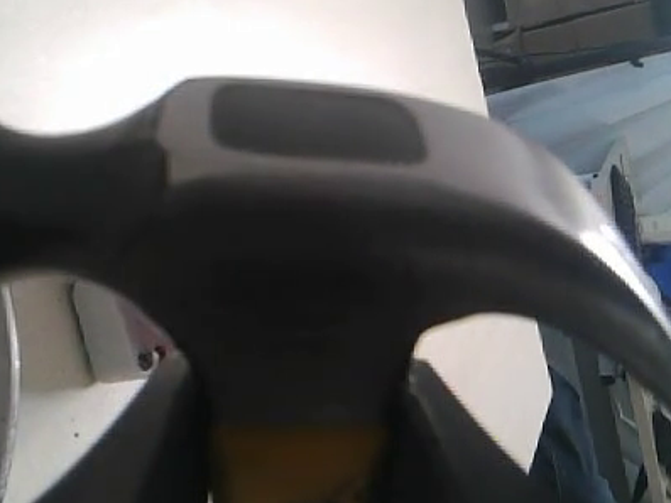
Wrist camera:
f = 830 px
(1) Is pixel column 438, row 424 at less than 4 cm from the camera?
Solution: no
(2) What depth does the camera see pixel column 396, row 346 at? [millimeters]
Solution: 87 mm
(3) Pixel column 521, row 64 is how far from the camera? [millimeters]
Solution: 2076 mm
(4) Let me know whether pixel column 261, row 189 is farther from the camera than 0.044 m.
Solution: yes
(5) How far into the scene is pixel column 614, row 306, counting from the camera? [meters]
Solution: 0.088 m
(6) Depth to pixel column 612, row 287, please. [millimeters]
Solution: 87 mm
